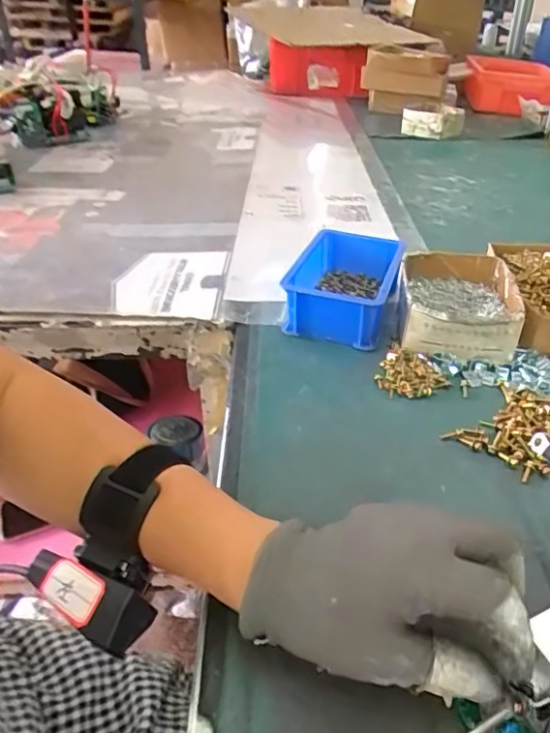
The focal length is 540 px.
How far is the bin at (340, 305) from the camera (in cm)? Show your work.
Edges: (350, 233), (327, 341)
True size: about 11.3 cm
Apparent size = sqrt((350 - 327)^2 + (341 - 233)^2) = 110 px
Depth = focal length * true size / apparent size = 540 * 11.3 / 110 = 55.5 cm
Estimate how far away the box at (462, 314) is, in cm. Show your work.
Edges: (402, 307), (524, 307)
True size: about 12.0 cm
Apparent size = 524 - 402 = 122 px
Depth = focal length * true size / apparent size = 540 * 12.0 / 122 = 53.1 cm
